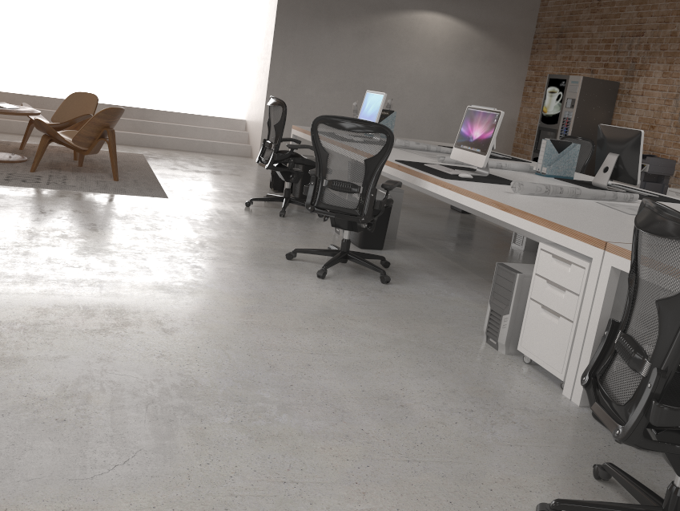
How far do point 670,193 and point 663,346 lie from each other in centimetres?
685

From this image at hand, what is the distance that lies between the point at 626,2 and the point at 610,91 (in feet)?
3.98

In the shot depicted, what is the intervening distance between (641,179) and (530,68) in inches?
140

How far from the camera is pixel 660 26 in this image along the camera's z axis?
8.94 m

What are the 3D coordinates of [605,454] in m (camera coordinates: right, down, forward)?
(1.06, 0.79, 2.91)

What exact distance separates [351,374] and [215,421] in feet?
2.68

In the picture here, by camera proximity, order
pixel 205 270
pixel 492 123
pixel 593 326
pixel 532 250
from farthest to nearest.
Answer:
pixel 532 250
pixel 492 123
pixel 205 270
pixel 593 326

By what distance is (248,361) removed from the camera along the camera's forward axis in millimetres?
3267

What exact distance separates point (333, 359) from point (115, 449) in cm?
129

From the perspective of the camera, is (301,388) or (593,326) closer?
(301,388)

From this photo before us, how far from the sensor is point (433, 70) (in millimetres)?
10937

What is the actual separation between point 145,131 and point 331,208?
260 inches

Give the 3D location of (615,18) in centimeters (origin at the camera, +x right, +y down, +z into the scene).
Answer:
(375, -323, 968)

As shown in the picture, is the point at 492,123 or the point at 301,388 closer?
the point at 301,388

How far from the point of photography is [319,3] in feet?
33.0

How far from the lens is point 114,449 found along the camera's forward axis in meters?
2.39

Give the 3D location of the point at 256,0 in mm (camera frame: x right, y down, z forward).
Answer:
(-1317, -4027, 11043)

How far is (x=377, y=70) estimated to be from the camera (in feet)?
34.9

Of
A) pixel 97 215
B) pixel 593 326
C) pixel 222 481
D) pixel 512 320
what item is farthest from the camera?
pixel 97 215

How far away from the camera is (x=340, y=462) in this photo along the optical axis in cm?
253

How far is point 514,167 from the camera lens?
607 cm

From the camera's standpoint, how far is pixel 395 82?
35.4ft

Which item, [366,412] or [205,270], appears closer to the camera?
[366,412]
